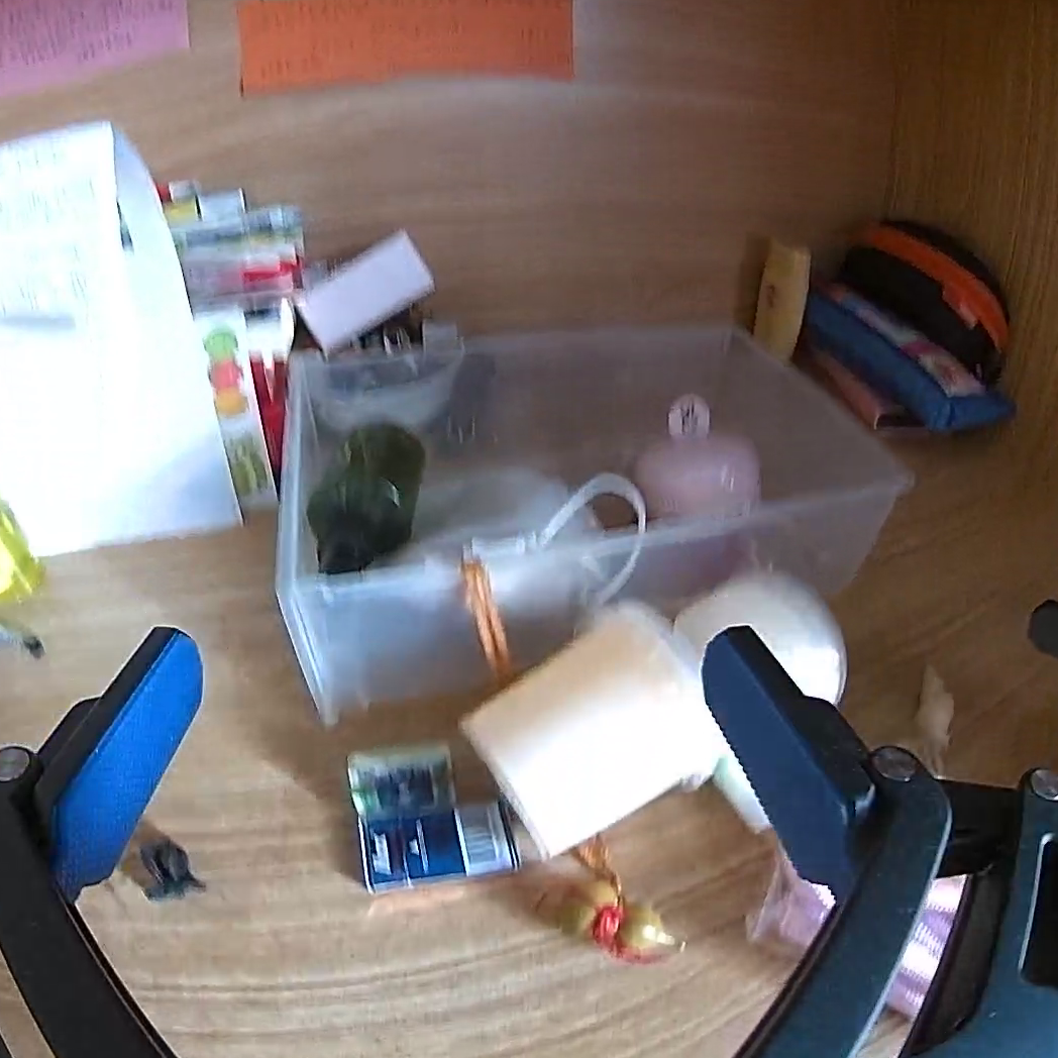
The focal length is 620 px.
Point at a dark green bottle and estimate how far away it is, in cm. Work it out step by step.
Location: (368, 493)
Edges: (315, 489), (415, 509)
Size in the image = sqrt((415 - 315)**2 + (509 - 489)**2) = 102 px
True size ~ 3.9 cm
Distance from the camera = focal length * true size / size in the image = 620 * 3.9 / 102 = 23.7 cm
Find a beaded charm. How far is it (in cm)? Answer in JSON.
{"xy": [621, 917], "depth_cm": 14.0}
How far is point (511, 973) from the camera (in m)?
0.139
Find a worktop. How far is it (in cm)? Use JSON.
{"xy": [273, 967], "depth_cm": 13.9}
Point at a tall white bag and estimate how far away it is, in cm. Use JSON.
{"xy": [50, 331], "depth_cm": 24.2}
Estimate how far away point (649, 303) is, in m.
0.450
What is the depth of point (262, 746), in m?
0.211
